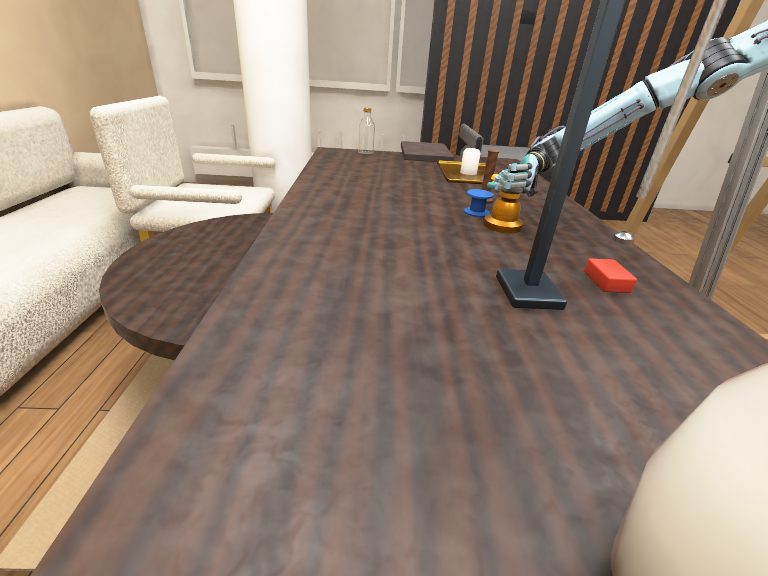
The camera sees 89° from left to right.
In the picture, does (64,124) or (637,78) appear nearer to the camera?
(64,124)

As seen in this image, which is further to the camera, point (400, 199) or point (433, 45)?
point (433, 45)

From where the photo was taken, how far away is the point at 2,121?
1860 mm

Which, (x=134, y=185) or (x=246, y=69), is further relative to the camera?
(x=246, y=69)

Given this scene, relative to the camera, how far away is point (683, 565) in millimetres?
241

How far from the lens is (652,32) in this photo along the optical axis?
9.225ft

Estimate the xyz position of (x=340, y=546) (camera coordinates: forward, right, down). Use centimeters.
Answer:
(35.1, -3.9, 23.3)

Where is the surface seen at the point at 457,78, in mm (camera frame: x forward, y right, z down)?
(2943, 555, -1583)

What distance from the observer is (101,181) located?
2328mm

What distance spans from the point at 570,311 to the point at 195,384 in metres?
0.631

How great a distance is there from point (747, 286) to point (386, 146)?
9.502ft

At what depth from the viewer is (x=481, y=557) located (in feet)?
1.148

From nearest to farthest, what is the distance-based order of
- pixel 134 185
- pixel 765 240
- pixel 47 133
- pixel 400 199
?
1. pixel 400 199
2. pixel 134 185
3. pixel 47 133
4. pixel 765 240

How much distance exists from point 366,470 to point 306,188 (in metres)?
1.026

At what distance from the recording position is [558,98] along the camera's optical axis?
3.023 meters

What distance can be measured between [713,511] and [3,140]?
2.703 metres

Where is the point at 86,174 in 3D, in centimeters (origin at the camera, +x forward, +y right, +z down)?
(230.6, -176.1, -67.2)

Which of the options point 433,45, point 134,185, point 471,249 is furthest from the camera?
point 433,45

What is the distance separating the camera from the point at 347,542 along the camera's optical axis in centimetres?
35.4

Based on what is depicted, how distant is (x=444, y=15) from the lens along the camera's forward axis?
8.999 ft

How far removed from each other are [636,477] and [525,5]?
3.242m

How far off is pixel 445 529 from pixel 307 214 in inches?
33.92

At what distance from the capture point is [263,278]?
75.3 centimetres
